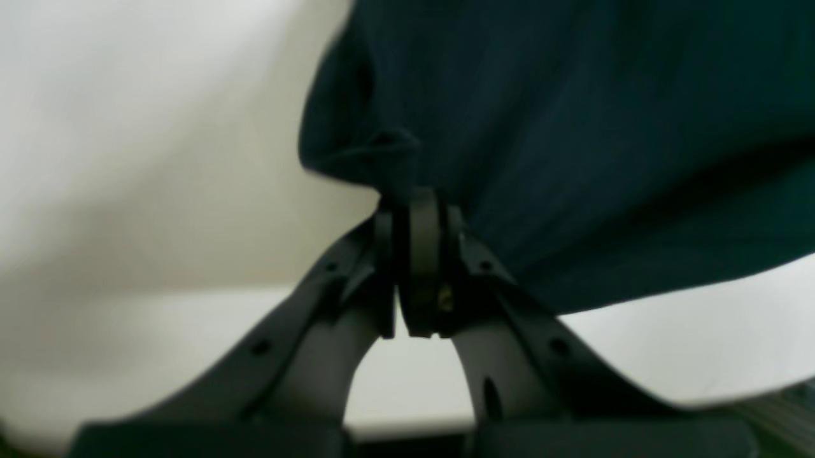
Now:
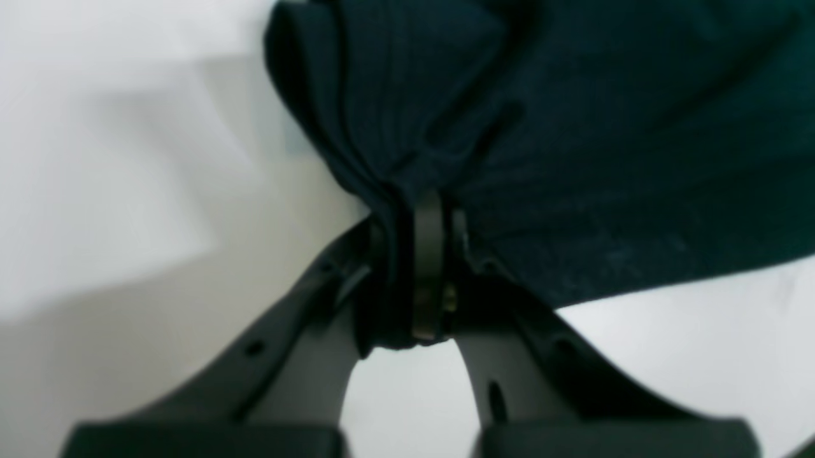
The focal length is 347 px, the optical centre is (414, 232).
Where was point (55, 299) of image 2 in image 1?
[249, 234]
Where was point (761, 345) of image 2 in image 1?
[659, 303]
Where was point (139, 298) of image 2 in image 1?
[291, 237]
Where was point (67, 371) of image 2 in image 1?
[250, 273]
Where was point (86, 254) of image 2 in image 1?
[267, 211]
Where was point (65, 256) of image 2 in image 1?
[257, 211]
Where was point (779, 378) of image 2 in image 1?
[671, 326]
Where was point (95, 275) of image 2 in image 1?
[270, 222]
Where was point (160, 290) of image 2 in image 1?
[302, 234]
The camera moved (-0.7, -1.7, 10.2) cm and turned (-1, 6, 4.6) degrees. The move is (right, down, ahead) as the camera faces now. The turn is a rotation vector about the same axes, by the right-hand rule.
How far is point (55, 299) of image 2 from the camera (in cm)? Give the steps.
Same point in image 1: (249, 234)
Lens distortion: too large to triangulate
Depth by eye ~ 12.5 cm
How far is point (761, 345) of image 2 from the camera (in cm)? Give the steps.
Same point in image 1: (659, 303)
Lens distortion: small
Corrected for the turn = (659, 303) rotated by (1, -6, -4.6) degrees = (612, 275)
Disparity in x = 612 - 761 = -149 px
Pixels from centre = 612 - 414 = 198 px
Depth = (focal length * move right - pixels from centre * move ahead) / disparity = (347 * (-0.7) - 198 * 10.2) / (-149) = (-242.9 - 2019.6) / (-149) = -2262.5 / (-149) = 15.2 cm
